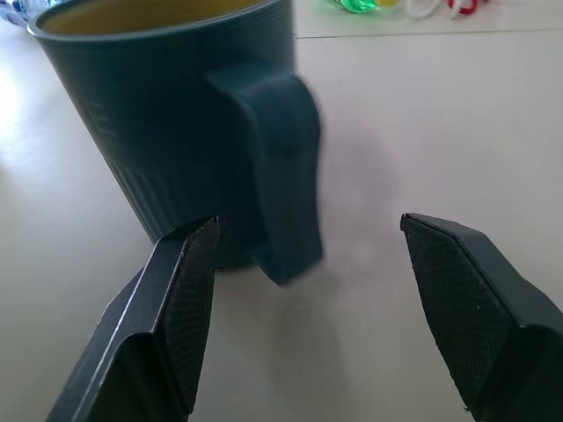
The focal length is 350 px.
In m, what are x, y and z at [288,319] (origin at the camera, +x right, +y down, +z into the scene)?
(0.004, 0.038, 0.120)

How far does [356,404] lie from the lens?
99 mm

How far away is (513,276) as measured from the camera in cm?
6.4

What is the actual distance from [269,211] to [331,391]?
58mm

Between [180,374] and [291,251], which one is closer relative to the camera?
[180,374]

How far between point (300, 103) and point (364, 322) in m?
0.077

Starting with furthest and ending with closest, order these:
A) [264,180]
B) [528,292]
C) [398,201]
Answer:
[398,201], [264,180], [528,292]

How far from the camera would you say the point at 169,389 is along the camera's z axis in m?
0.063

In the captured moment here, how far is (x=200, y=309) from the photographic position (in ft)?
0.254

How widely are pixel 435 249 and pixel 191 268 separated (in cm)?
5.6

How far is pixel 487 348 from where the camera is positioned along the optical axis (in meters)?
0.062

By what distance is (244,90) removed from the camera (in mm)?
78

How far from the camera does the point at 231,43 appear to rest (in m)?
0.081

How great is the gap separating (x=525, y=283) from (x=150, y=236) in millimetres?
119

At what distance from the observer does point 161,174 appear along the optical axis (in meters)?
0.105

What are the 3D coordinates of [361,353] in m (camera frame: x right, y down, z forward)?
(0.027, 0.046, 0.110)

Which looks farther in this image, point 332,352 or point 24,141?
point 24,141

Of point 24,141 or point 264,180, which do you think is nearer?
point 264,180

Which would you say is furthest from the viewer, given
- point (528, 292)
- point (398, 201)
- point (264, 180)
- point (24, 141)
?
point (24, 141)

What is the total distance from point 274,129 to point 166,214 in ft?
0.189

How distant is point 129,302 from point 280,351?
0.212 ft

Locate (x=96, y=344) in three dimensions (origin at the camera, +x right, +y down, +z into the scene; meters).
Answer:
(-0.030, 0.022, 0.056)

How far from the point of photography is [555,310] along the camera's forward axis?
5.8cm
